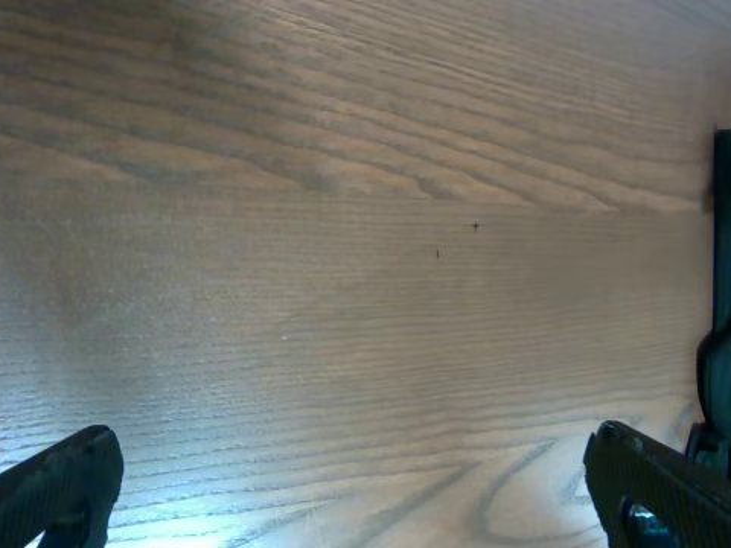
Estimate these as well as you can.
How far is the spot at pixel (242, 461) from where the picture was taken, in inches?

~10.3 in.

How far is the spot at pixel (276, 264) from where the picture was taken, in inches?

~10.7 in.

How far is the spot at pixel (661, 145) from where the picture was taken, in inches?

~18.1 in.

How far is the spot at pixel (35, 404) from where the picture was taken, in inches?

~8.5 in.

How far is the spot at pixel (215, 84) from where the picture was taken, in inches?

~10.1 in.

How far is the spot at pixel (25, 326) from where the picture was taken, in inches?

~8.4 in.

